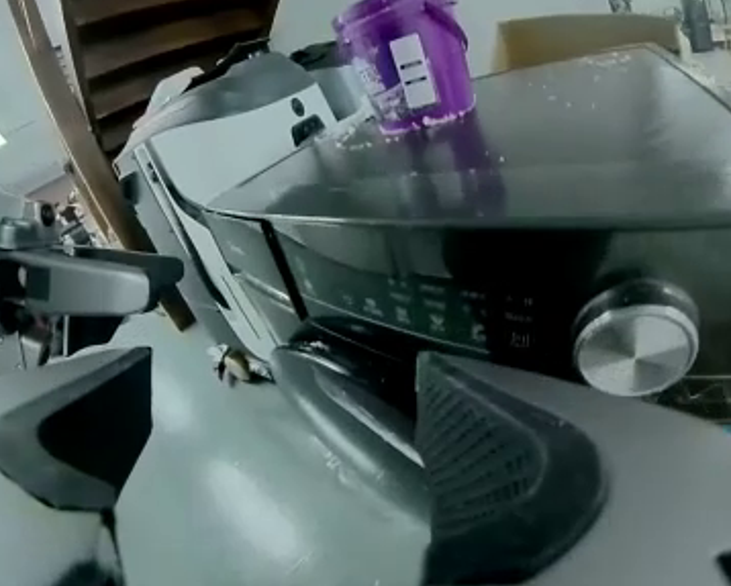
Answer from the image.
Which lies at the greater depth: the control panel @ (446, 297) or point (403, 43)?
Point (403, 43)

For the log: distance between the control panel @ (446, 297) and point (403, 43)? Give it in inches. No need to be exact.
About 11 inches

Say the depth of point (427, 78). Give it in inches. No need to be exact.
About 12 inches

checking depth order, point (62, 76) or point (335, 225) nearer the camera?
Point (335, 225)

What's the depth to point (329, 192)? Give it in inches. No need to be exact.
About 11 inches

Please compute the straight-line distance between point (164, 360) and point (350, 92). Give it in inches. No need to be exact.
About 65 inches

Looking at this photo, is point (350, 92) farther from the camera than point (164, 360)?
No

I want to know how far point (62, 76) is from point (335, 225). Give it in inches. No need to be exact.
About 71 inches

